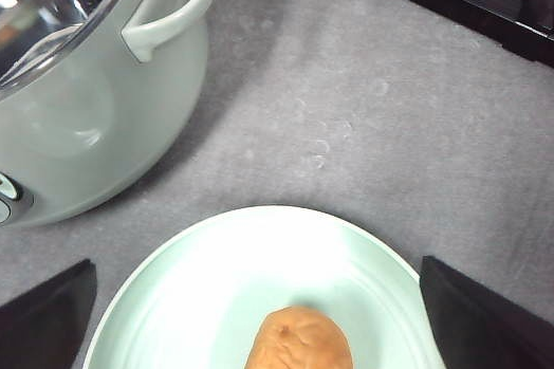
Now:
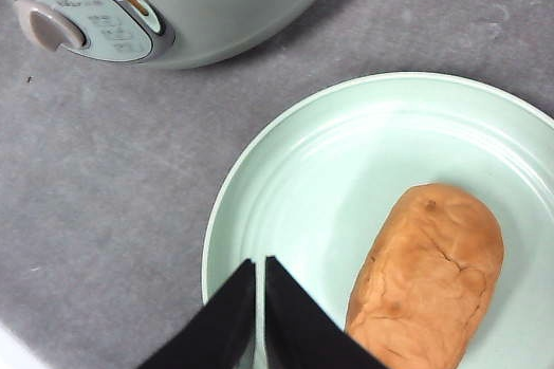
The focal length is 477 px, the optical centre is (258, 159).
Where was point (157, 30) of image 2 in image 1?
[12, 196]
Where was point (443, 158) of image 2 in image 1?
[296, 278]
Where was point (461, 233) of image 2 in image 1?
[311, 353]
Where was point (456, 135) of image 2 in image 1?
[303, 256]
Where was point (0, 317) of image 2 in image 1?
out of view
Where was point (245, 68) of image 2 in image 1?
[110, 215]
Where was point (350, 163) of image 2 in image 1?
[217, 296]
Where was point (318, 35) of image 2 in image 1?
[176, 178]
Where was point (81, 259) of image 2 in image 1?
out of view
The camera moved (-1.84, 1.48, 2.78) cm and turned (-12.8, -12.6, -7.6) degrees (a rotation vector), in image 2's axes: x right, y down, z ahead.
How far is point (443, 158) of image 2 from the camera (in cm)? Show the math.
In image 1: (296, 278)
Lens distortion: small
With the camera's turn undone = (296, 278) rotated by (12.8, 12.6, 7.6) degrees = (393, 182)
Parallax in x = 393 - 443 = -50 px
Pixels from centre = 393 - 258 = 135 px
Depth = (focal length · move right - pixels from centre · move ahead) / parallax = (477 · (-1.84) - 135 · 2.78) / (-50) = (-877.68 - 375.3) / (-50) = -1252.98 / (-50) = 25.1 cm
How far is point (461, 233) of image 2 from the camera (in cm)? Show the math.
In image 1: (311, 353)
Lens distortion: small
With the camera's turn undone = (311, 353) rotated by (12.8, 12.6, 7.6) degrees = (395, 255)
Parallax in x = 395 - 461 = -66 px
Pixels from centre = 395 - 258 = 137 px
Depth = (focal length · move right - pixels from centre · move ahead) / parallax = (477 · (-1.84) - 137 · 2.78) / (-66) = (-877.68 - 380.86) / (-66) = -1258.54 / (-66) = 19.1 cm
